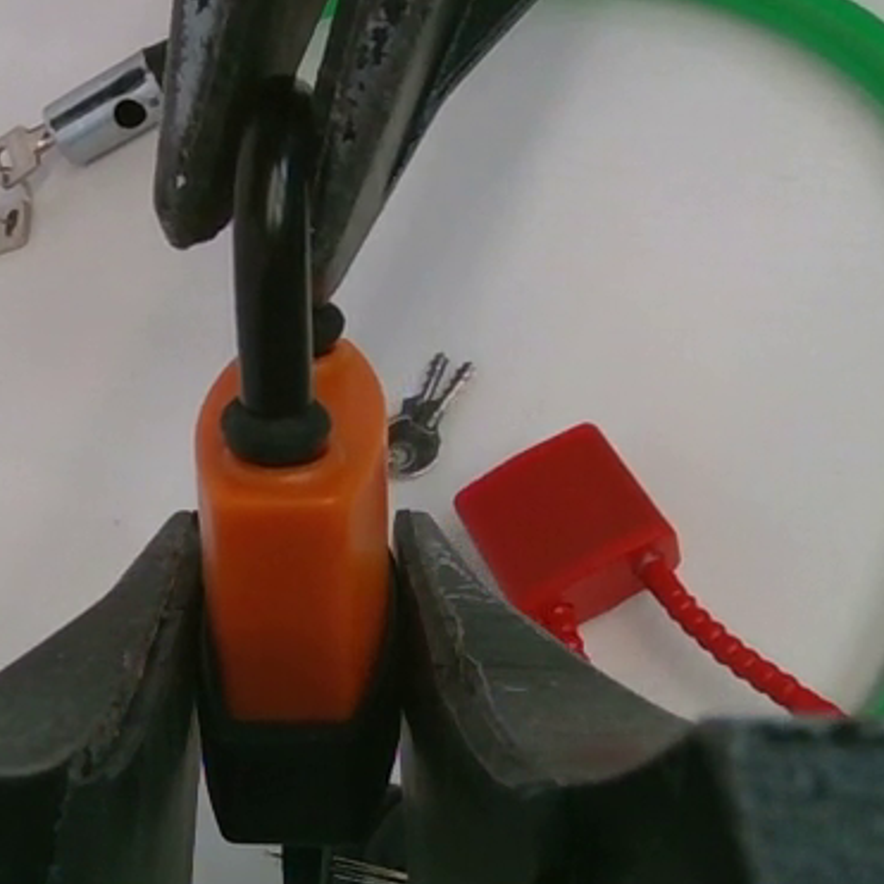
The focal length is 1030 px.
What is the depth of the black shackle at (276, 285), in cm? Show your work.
Physical size ≈ 3.5 cm
Opposite edges: (276, 77), (276, 465)
Apparent size = 465 - 77 = 388 px
Distance = focal length * physical size / apparent size = 1030 * 3.5 / 388 = 9.3 cm
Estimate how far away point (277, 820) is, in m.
0.105
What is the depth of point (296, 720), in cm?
10.1
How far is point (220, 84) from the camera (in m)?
0.091
